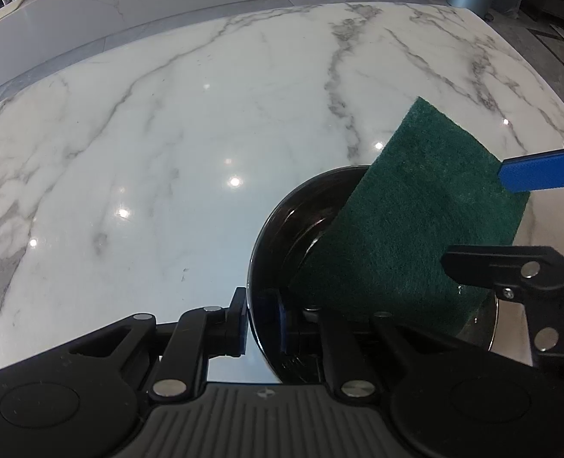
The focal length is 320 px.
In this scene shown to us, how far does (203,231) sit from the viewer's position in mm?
226

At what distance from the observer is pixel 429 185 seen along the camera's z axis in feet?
0.495

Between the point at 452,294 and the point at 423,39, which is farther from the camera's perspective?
the point at 423,39

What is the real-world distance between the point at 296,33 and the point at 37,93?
343mm

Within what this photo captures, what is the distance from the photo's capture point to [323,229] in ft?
0.544

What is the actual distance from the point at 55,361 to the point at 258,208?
7.34 inches

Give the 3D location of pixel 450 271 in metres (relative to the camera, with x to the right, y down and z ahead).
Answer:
(0.079, 0.020, 0.135)

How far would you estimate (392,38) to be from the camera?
0.345 m

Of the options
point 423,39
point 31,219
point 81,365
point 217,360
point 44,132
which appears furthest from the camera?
point 423,39

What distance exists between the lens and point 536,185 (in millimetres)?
125

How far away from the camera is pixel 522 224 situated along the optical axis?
237 mm

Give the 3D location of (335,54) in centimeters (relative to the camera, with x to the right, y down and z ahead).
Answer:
(6.2, -19.5, 32.0)

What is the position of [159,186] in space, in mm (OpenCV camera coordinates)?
(-97, -34, 241)

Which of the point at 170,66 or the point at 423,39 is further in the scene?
the point at 423,39

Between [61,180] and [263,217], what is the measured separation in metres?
0.192

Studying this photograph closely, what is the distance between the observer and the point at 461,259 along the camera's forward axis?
0.125m

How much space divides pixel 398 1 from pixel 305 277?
5.421 feet

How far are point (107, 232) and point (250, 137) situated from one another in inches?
5.57

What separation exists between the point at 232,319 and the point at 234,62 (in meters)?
0.293

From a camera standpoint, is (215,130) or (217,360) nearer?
(217,360)

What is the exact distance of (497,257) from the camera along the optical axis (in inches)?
3.91

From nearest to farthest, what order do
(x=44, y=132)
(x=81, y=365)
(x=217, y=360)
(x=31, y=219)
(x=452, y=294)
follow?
(x=81, y=365) < (x=452, y=294) < (x=217, y=360) < (x=31, y=219) < (x=44, y=132)

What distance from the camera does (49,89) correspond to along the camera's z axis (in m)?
0.300
